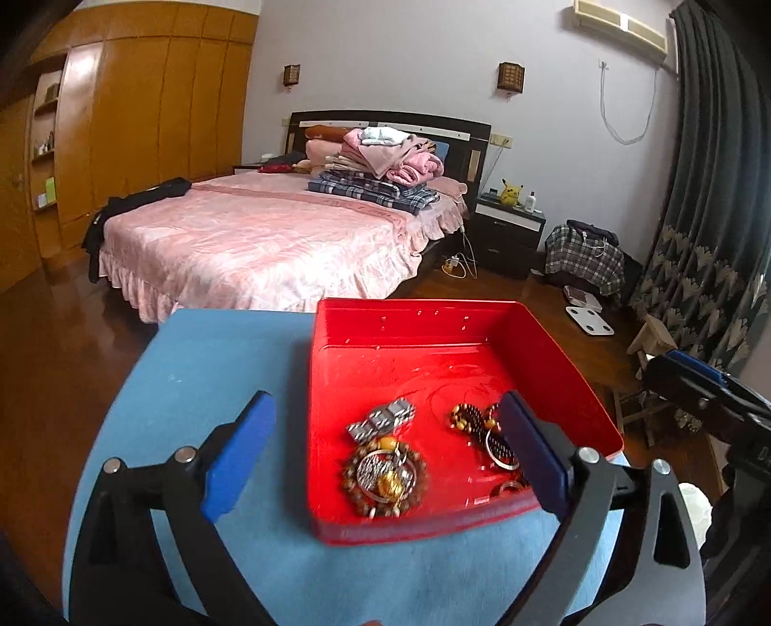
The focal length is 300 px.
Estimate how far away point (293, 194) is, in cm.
126.1
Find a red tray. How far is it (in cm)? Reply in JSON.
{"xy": [482, 313], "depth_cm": 34.7}
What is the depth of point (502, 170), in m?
1.958
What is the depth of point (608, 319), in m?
1.629
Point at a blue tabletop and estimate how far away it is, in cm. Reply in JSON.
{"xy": [217, 366], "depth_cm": 28.8}
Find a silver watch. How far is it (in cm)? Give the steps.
Position in the image: (383, 419)
Edges: (373, 408), (390, 433)
Size in the image = sqrt((390 - 373)^2 + (433 - 408)^2) = 30 px
Actual size: about 2.6 cm
Depth = focal length * actual size / size in the image = 300 * 2.6 / 30 = 26.0 cm
